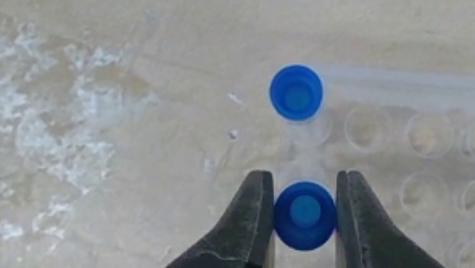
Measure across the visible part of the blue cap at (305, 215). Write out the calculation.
Real span ≈ 1.4 cm
Edge pixels: (305, 181), (305, 249)
Apparent span = 249 − 181 = 68 px
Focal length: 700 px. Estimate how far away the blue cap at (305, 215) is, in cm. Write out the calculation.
Depth = focal length × real span / apparent span = 700 × 1.4 / 68 = 14.4 cm
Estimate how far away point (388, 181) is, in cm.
24.8
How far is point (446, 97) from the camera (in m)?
0.251
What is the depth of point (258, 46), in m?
0.255
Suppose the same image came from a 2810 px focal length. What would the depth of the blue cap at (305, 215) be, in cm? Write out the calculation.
Depth = focal length × real span / apparent span = 2810 × 1.4 / 68 = 57.9 cm
